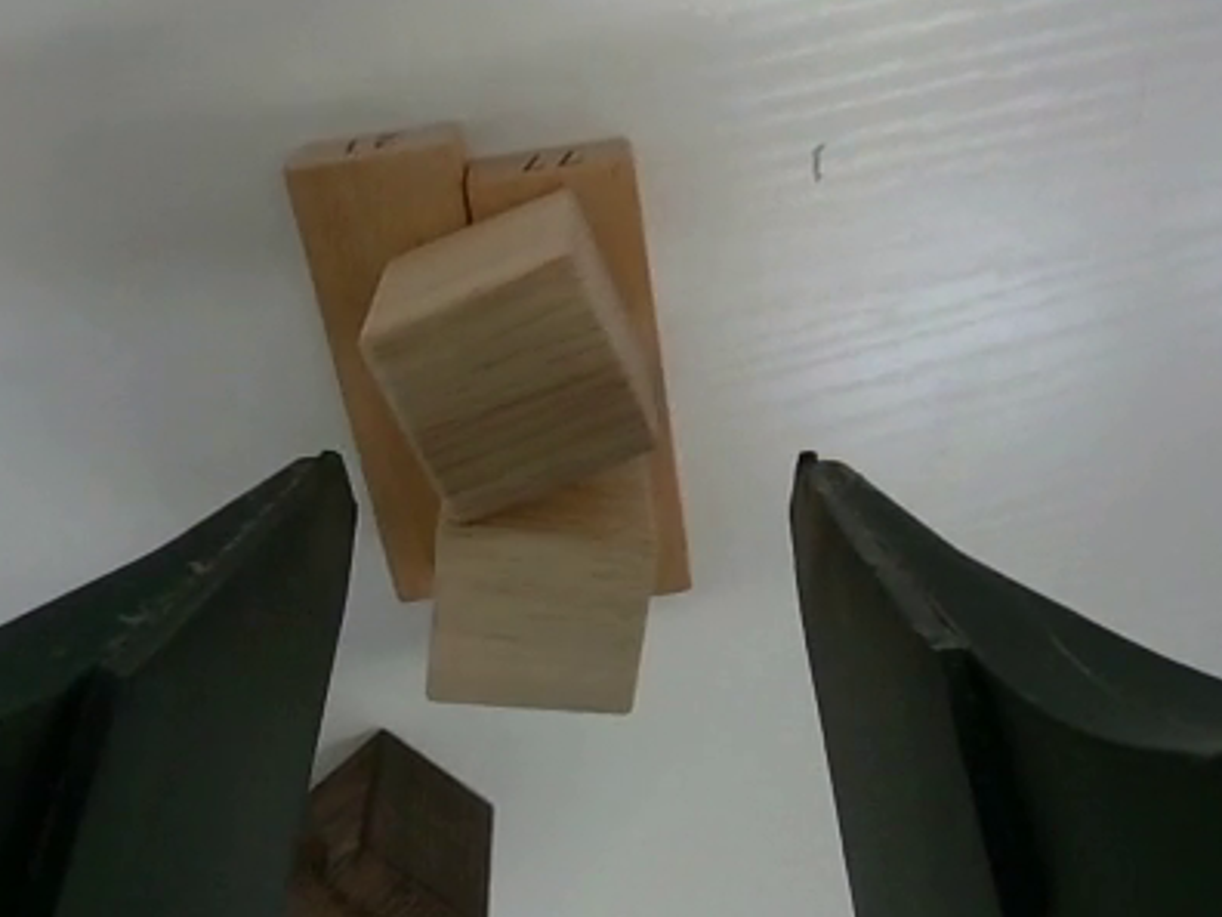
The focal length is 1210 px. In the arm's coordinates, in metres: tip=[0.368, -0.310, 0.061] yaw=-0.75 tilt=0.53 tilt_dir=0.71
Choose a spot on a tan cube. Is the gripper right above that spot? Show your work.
Tan cube: at (501, 347)
Spot straight below the gripper: (563, 454)
Error right in the picture ≈ -0.007 m
Error up in the picture ≈ 0.015 m
Picture right, in the arm's axes = (cos(yaw), sin(yaw)) = (cos(-0.75), sin(-0.75)) = (0.732, -0.682)
Picture up, in the arm's axes = (-sin(yaw), cos(yaw)) = (0.682, 0.732)
Move = error right * picture right + error up * picture up = -0.007 * (0.732, -0.682) + 0.015 * (0.682, 0.732) = (0.005, 0.016) m
Goal = tip + move = (0.368, -0.310) + (0.005, 0.016) = (0.373, -0.294) m
Distance to move = sqrt(0.005^2 + 0.016^2) = 0.017 m
Lined up (within 0.02 m)? 0.017 < 0.02, so yes
